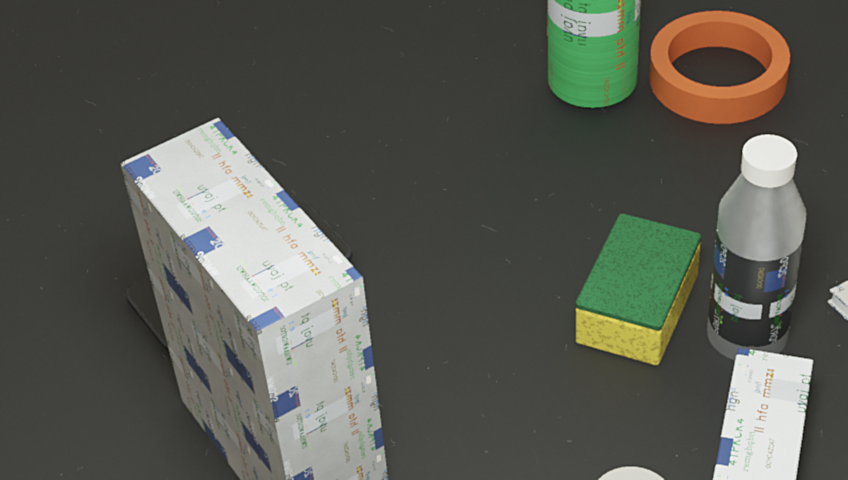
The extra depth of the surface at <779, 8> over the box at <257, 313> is 18.5 inches.
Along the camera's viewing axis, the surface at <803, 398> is 37.8 inches out.
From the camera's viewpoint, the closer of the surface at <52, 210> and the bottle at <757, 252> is the bottle at <757, 252>.
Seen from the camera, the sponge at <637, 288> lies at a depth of 40.4 inches.
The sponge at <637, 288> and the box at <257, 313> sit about 12.2 inches from each other.
